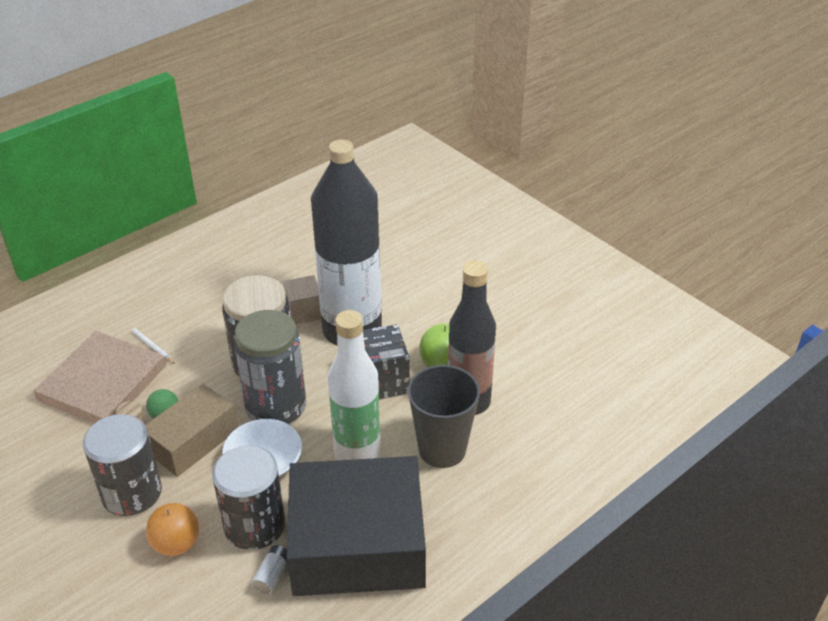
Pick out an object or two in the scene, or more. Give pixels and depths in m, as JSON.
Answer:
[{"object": "bottle", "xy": [473, 332], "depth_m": 1.249}, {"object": "pen", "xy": [152, 345], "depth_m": 1.439}]

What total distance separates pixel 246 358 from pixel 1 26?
2749mm

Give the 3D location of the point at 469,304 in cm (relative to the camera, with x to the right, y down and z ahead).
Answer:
(6.8, -0.7, 123.4)

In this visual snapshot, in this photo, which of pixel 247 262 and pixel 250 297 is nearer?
pixel 250 297

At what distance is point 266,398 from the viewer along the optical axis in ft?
4.229

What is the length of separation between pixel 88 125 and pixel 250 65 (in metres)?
1.160

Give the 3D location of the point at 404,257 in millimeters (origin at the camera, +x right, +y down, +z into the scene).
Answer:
(-16, -84, 1595)

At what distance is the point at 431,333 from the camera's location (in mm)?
1376

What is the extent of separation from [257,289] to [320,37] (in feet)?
9.207

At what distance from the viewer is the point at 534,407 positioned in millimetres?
1357

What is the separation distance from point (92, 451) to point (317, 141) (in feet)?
7.721

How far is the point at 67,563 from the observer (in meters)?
1.178

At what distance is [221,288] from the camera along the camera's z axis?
1541 millimetres

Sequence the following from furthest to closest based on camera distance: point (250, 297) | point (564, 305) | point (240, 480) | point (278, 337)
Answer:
point (564, 305), point (250, 297), point (278, 337), point (240, 480)

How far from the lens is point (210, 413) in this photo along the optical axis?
128.5 cm

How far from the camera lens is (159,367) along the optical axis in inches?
55.26

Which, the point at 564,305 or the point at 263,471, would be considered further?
the point at 564,305

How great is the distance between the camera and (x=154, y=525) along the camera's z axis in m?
1.156
